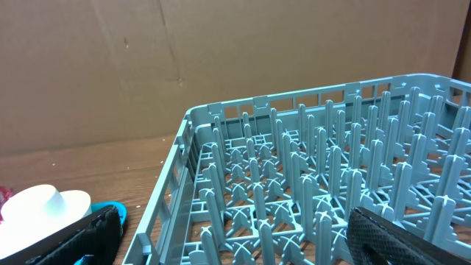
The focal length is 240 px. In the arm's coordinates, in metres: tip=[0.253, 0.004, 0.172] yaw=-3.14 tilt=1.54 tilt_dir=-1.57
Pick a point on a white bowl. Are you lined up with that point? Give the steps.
White bowl: at (44, 202)
Spot straight below the gripper: below the picture
Error right in the picture ~ -0.260 m
Error up in the picture ~ 0.158 m
Picture right, in the arm's axes = (cos(yaw), sin(yaw)) = (cos(-3.14), sin(-3.14)) = (-1.000, -0.002)
Picture up, in the arm's axes = (-sin(yaw), cos(yaw)) = (0.002, -1.000)
Move = error right * picture right + error up * picture up = -0.260 * (-1.000, -0.002) + 0.158 * (0.002, -1.000) = (0.260, -0.157) m
Goal = tip + move = (0.253, 0.004) + (0.260, -0.157) = (0.513, -0.153) m
Length of the move = sqrt(0.260**2 + (-0.157)**2) = 0.304 m
Lined up (within 0.02 m)? 0.304 >= 0.02, so no
